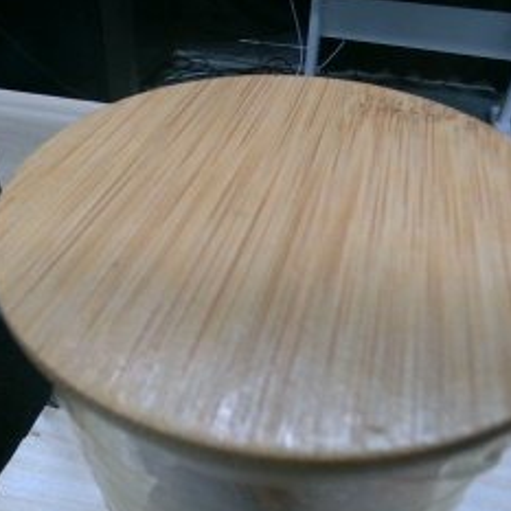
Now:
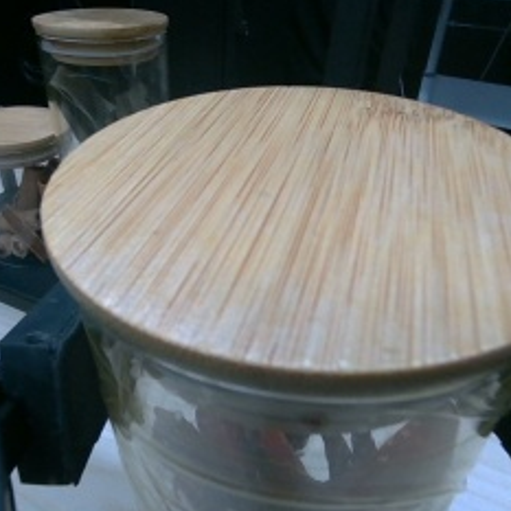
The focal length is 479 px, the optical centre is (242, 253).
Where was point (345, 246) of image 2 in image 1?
moved
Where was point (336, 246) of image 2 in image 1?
moved
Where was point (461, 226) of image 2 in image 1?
moved
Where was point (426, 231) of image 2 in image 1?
moved
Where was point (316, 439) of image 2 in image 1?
out of view
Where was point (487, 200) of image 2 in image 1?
moved
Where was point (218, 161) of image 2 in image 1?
moved
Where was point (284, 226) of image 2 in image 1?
moved
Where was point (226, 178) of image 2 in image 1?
moved
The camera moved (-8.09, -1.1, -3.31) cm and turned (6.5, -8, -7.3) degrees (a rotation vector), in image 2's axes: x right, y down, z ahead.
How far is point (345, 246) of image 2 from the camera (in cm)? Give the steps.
Same point in image 1: it moved, so can't triangulate
Depth by eye ≈ 5.4 cm
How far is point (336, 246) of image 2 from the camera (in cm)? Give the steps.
Same point in image 1: it moved, so can't triangulate
Depth by eye ≈ 5.4 cm
